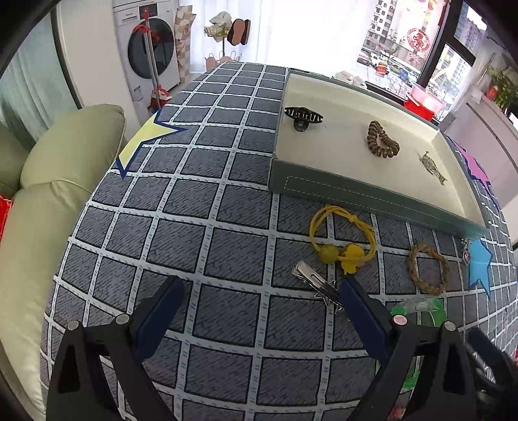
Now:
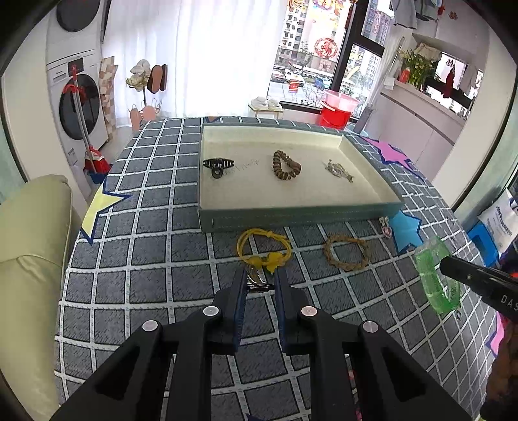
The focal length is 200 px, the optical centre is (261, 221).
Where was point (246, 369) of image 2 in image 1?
[270, 388]
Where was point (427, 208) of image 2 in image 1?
[499, 244]
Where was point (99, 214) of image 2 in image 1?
[142, 144]
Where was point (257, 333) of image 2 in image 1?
[301, 348]
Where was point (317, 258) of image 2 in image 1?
[399, 266]
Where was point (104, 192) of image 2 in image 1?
[155, 121]
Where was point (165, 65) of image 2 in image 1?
[248, 21]
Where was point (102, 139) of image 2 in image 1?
[173, 81]
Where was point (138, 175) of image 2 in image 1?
[201, 109]
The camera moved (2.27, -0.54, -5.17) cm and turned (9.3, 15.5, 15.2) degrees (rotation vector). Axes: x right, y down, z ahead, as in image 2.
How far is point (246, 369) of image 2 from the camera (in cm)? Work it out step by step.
Same point in image 1: (270, 388)
Lens distortion: too large to triangulate
Depth by eye ≈ 12.4 cm
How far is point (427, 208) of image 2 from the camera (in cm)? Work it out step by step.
Same point in image 1: (499, 244)
Lens distortion: too large to triangulate
Depth by eye ≈ 31.9 cm
